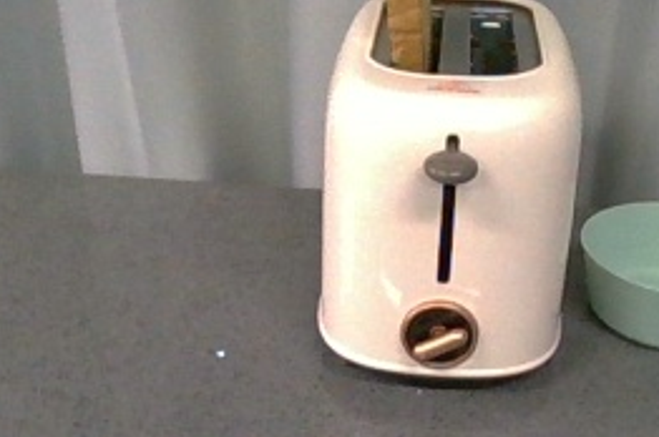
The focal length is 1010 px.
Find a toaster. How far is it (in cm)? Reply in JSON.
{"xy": [451, 161], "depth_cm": 45.6}
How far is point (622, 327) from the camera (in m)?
0.590
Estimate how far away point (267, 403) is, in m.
0.538
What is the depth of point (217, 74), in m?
0.755
